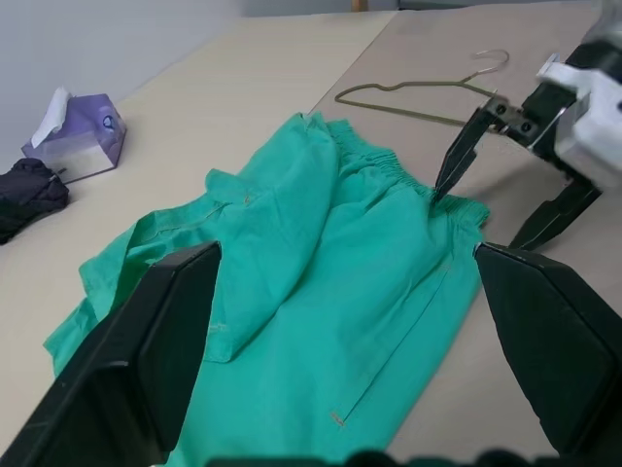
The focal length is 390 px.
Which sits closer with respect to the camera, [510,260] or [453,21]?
[510,260]

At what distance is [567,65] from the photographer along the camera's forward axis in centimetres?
21.6

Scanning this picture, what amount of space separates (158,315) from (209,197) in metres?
0.324

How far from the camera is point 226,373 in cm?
25.5

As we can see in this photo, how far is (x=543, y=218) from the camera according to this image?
0.256m

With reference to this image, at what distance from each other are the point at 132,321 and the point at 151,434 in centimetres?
2.1

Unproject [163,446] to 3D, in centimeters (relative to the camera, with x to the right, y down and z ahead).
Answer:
(-2.6, 3.9, 6.9)

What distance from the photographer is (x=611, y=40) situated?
203 millimetres

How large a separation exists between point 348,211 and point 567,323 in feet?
0.857

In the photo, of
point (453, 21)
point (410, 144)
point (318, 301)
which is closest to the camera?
point (318, 301)

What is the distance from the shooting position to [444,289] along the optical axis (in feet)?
0.877

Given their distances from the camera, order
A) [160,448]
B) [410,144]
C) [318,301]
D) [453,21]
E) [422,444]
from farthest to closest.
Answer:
[453,21] → [410,144] → [318,301] → [422,444] → [160,448]

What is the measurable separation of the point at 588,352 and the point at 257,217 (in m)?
0.256

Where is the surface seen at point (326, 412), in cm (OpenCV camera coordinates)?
(1.0, 10.4, 22.3)

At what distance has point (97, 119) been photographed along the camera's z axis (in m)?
0.519

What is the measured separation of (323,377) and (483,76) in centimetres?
43.1

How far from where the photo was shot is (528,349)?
0.265 ft

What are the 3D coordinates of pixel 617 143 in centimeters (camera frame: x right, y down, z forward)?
(14.7, -4.3, 17.9)

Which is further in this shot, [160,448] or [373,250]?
[373,250]

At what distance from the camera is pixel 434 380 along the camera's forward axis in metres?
0.233

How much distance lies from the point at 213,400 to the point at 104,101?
48.0 centimetres

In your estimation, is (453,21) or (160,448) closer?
(160,448)

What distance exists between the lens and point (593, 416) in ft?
0.206
